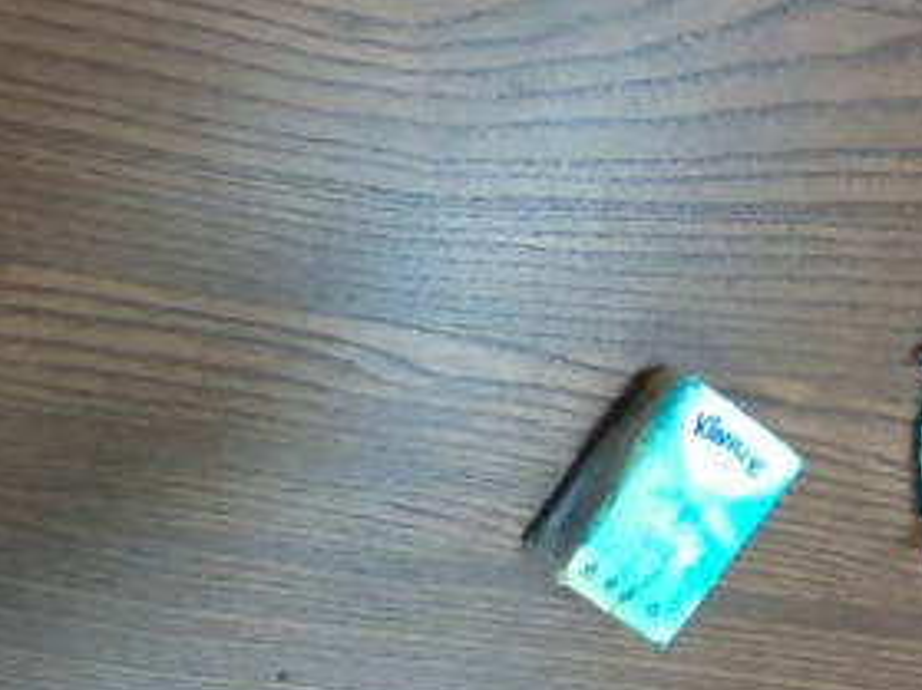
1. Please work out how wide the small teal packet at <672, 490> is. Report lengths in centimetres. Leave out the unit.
7.4
